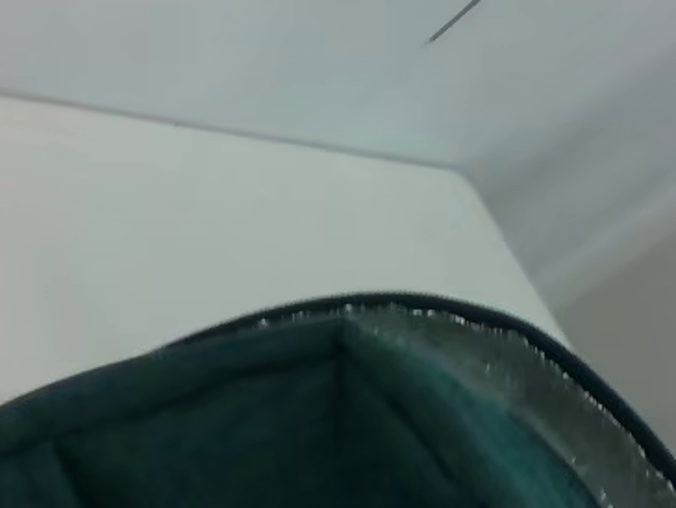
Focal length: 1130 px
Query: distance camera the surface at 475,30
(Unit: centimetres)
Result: It's roughly 68.7 centimetres from the lens.
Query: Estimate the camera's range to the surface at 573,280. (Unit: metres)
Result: 1.453 metres, roughly.
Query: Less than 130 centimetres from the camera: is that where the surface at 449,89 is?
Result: Yes
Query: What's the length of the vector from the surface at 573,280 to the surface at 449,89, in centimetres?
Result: About 75.5 centimetres, straight-line.
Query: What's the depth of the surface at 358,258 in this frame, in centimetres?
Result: 68.3 centimetres from the camera.
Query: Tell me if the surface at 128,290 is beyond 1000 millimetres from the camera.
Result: No
